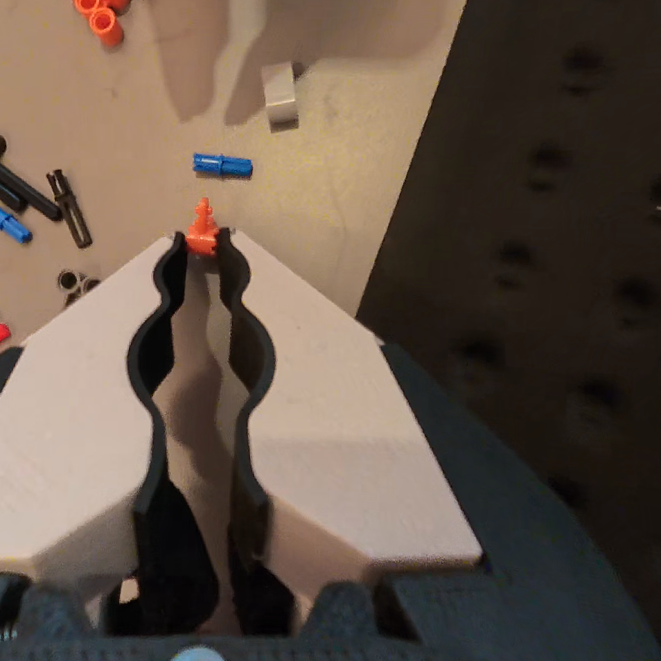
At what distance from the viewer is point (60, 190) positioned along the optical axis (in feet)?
0.471

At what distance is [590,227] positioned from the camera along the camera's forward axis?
131 mm

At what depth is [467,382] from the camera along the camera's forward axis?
0.130 m

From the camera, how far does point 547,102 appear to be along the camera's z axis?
0.430ft

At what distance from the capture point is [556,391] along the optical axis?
0.131 meters

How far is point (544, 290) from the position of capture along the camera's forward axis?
0.131 metres

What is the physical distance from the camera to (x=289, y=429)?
81 millimetres

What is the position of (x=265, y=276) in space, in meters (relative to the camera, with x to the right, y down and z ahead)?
(-0.015, -0.011, 0.112)

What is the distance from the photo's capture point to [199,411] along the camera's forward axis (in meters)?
0.149

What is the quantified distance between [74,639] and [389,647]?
0.029 m

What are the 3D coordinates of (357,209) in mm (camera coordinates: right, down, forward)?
(5, -32, 151)

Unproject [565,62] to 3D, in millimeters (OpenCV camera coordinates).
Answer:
(47, -58, 131)

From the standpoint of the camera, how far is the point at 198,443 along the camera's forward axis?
0.149 meters
